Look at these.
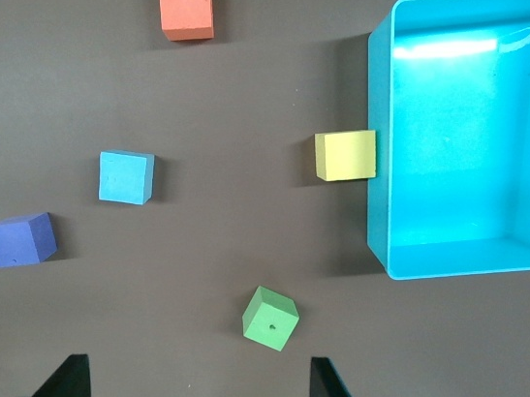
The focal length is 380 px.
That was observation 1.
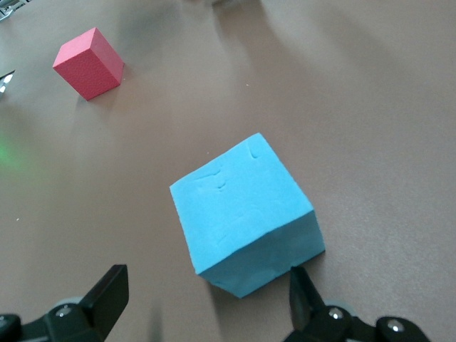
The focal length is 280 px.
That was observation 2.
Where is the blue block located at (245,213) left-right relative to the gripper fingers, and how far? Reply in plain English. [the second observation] Probably 1.8 centimetres right.
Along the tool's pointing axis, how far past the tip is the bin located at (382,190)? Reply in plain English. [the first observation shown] 32.1 centimetres more.
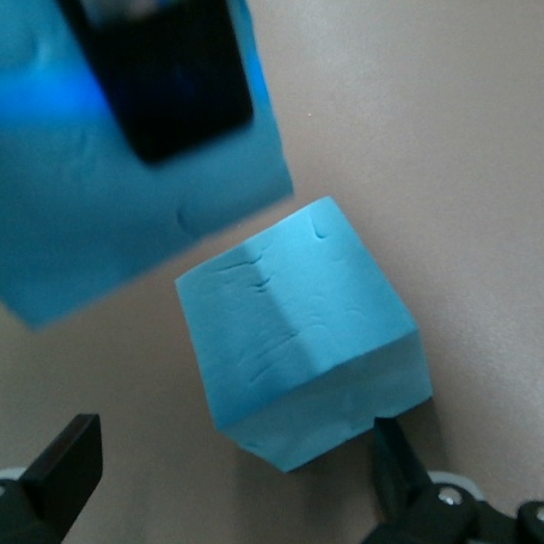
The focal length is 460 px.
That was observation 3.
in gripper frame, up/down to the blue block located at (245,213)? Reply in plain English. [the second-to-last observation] That's 4.3 centimetres up, gripper frame.
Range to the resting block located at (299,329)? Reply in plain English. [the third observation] Estimated at 13.5 centimetres.
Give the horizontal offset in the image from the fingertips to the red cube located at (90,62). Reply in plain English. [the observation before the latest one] It comes to 16.7 centimetres left.
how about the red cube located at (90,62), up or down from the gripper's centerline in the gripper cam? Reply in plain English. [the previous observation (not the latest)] It's up.
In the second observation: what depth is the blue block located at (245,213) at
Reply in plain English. 13.5 centimetres, roughly.
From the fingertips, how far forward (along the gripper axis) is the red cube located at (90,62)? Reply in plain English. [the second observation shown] 21.3 centimetres in the pointing direction.
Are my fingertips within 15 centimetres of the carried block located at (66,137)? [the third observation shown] Yes.
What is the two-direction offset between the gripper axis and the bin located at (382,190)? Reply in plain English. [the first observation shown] Shift it 21.0 centimetres right and 7.2 centimetres up.
